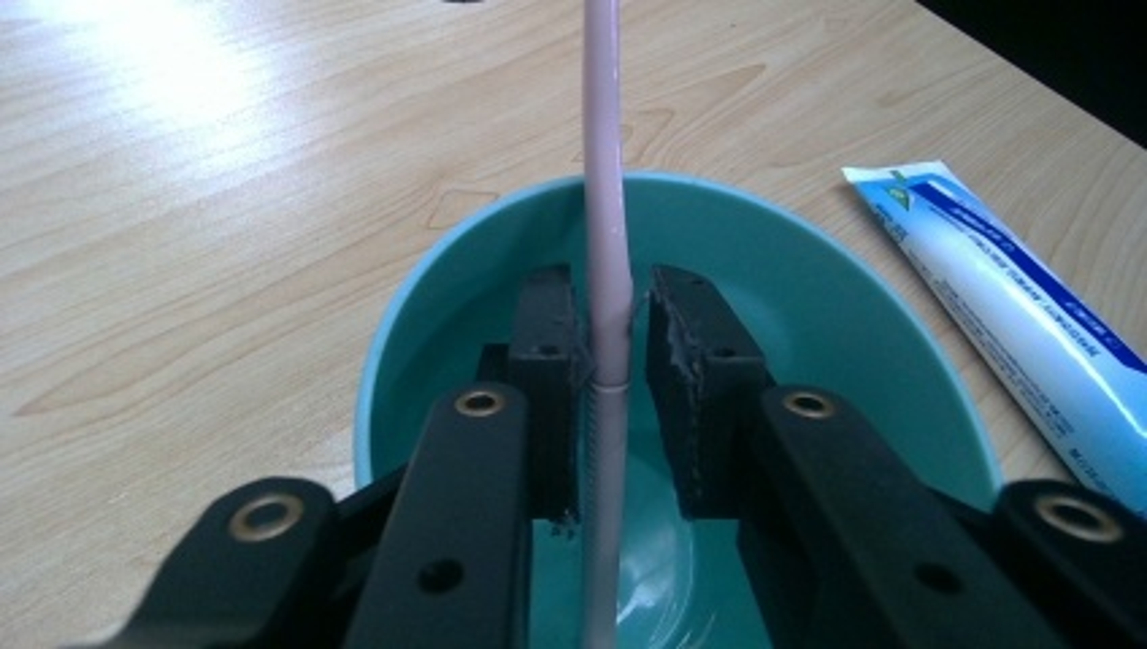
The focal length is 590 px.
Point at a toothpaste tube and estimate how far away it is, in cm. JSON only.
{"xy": [1072, 371], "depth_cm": 19.4}
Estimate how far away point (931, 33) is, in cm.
34.6
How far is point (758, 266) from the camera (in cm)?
10.8
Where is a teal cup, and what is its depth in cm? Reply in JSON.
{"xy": [842, 336], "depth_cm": 10.3}
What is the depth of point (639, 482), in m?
0.169
